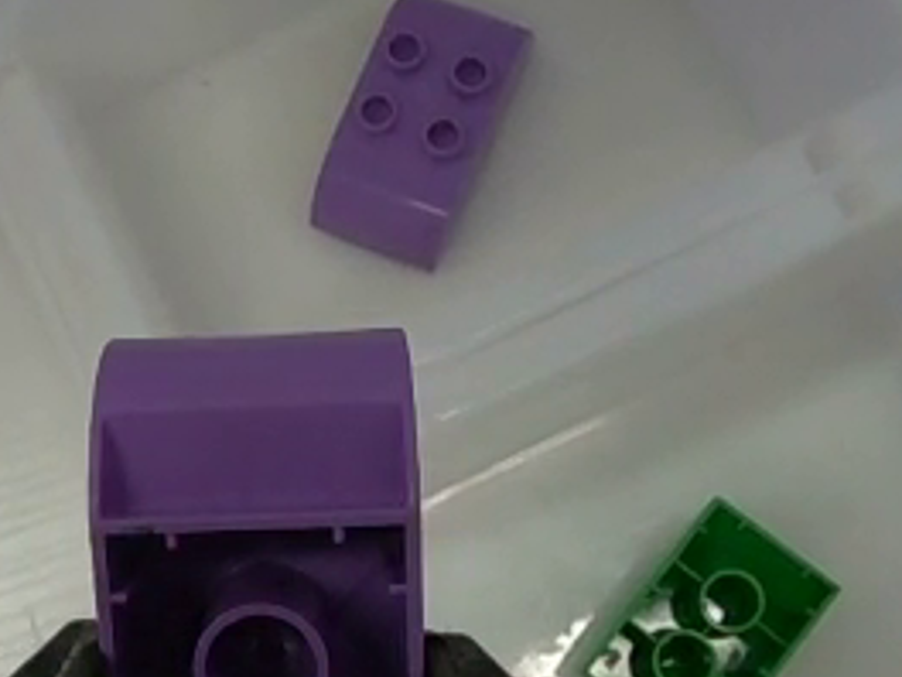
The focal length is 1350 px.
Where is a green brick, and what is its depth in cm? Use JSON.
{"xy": [691, 654], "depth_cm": 28.1}
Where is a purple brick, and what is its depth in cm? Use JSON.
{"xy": [251, 459], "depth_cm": 12.9}
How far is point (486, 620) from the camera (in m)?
0.305
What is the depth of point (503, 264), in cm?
31.8
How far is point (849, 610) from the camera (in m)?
0.298
